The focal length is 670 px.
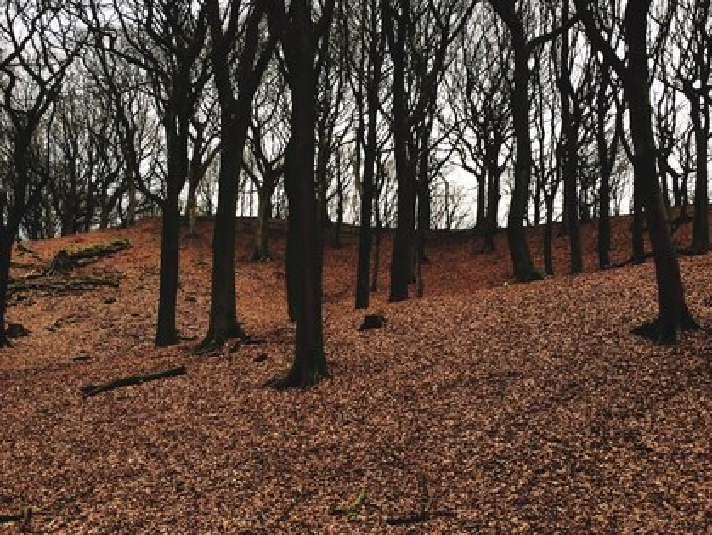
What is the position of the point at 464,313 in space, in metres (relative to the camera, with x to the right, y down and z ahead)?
(2.12, 0.89, 12.96)

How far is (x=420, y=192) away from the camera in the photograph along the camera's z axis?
79.9 ft

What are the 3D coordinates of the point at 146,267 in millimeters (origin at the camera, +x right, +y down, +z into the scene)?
(-8825, -1, 28066)

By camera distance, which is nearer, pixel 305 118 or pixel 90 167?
pixel 305 118

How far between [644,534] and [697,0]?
66.2 ft

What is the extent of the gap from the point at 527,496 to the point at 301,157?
19.5ft

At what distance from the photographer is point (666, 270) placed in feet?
29.8

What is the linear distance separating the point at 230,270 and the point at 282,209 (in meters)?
37.7

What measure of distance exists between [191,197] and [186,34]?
13409mm

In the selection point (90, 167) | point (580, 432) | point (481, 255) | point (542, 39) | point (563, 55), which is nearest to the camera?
point (580, 432)

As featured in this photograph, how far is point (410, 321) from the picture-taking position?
1295 cm

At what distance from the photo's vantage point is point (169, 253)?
15229 millimetres

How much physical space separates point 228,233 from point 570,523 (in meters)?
10.2

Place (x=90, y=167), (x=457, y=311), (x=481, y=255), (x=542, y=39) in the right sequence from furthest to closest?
(x=90, y=167) > (x=481, y=255) > (x=542, y=39) > (x=457, y=311)

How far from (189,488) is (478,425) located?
313 cm

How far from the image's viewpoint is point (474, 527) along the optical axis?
5.21m

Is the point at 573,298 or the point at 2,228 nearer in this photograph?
the point at 573,298

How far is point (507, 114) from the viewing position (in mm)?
30518

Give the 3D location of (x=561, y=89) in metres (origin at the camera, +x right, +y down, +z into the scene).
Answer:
(6.20, -5.38, 20.08)

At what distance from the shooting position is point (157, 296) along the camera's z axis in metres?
24.5

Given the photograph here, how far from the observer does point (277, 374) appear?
10.5 metres

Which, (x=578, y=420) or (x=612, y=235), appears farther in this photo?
(x=612, y=235)

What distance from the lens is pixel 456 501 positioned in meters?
5.69
